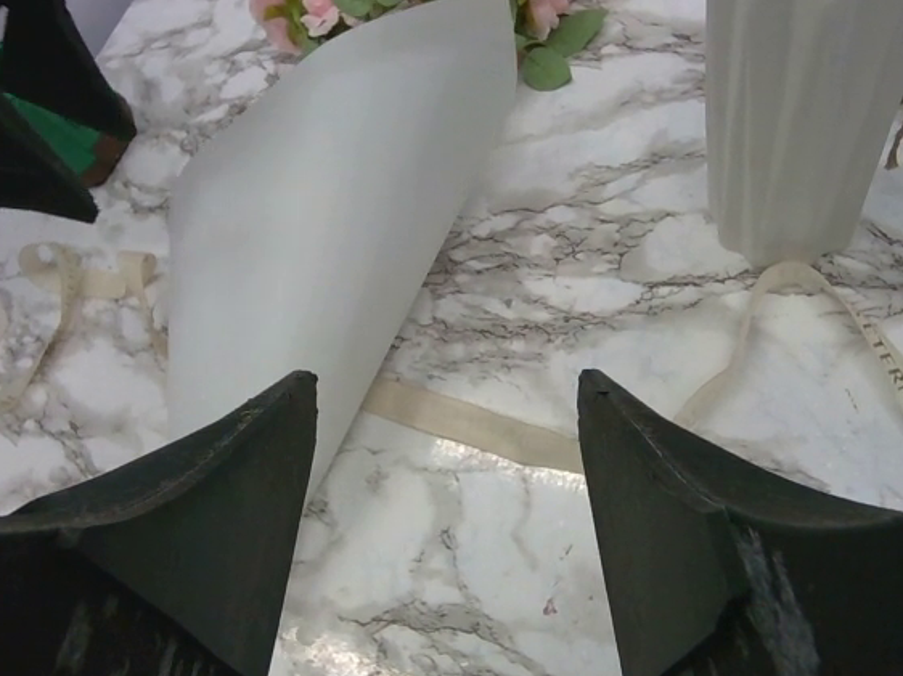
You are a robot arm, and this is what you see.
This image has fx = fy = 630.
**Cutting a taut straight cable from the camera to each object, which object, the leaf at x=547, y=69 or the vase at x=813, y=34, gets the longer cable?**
the leaf

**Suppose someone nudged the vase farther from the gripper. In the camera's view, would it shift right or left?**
right

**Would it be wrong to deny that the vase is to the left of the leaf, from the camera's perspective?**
no

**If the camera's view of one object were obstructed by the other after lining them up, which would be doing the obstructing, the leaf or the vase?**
the vase

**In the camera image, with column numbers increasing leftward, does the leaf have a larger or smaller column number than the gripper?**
smaller

